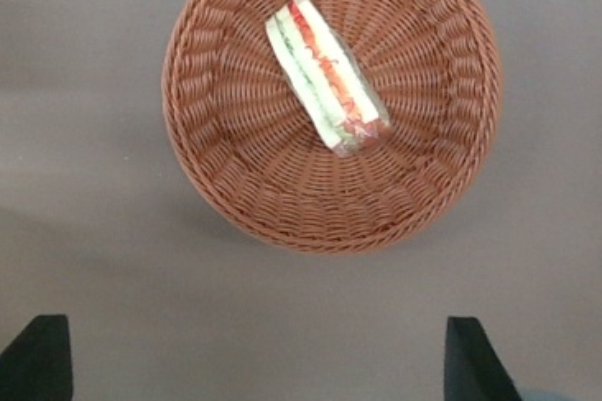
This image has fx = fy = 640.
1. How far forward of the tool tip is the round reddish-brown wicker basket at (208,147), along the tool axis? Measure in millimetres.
Still 421 millimetres.
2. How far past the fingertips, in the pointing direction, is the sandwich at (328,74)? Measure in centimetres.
I'd say 35.0 centimetres.
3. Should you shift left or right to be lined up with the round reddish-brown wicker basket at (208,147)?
It's left for the round reddish-brown wicker basket at (208,147).
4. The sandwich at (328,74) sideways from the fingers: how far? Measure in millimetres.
Should be 28 millimetres to the right.
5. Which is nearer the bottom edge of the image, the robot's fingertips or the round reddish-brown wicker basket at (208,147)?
The robot's fingertips are closer to the bottom edge than the round reddish-brown wicker basket at (208,147).
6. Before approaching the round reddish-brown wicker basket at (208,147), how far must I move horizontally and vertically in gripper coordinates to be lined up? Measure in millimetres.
In the gripper's frame, pointing the fingers straight at the round reddish-brown wicker basket at (208,147) calls for a shift of 79 millimetres to the left and 41 millimetres down.
